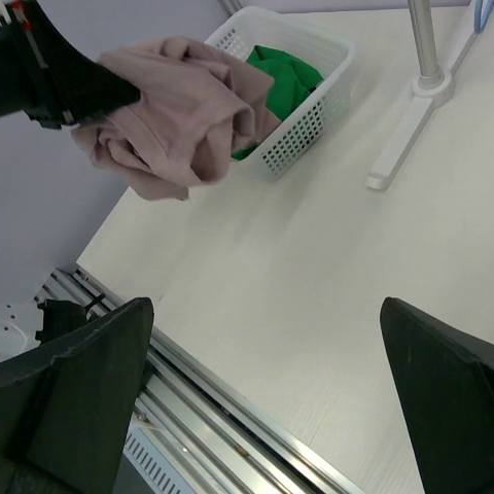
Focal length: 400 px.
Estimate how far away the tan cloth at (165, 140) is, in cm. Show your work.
True span ≈ 17.8 cm
Opposite edges: (140, 196), (209, 47)
Apparent span = √((209 − 140)² + (196 − 47)²) = 164 px
Distance from the camera = focal length × true span / apparent span = 400 × 17.8 / 164 = 43.4 cm
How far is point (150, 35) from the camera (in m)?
0.842
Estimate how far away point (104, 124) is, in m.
0.412
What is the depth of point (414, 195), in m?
0.539
